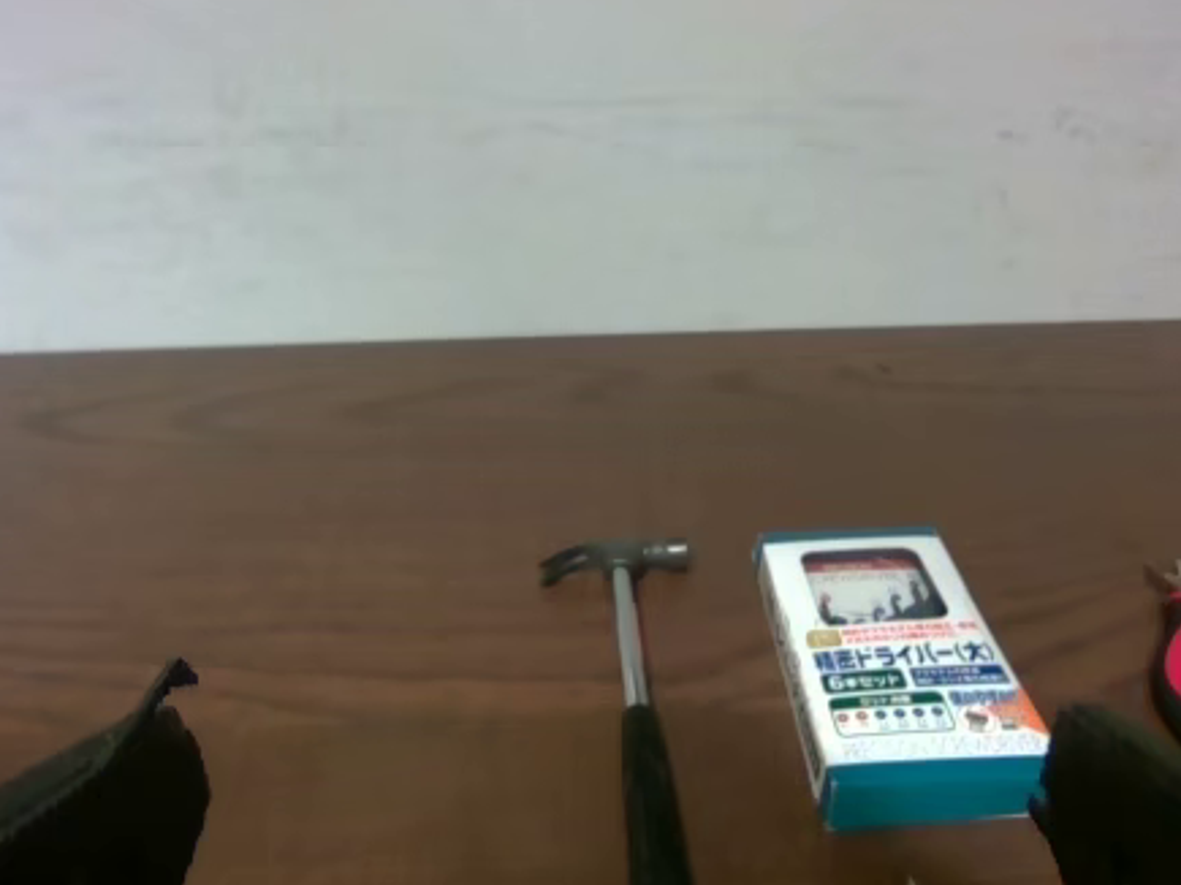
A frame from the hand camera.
Compared to 50 mm, is the box wider? Yes.
distance the box at (x=921, y=728) and the hammer at (x=661, y=880)
Give it in mm. About 98 mm, straight-line.
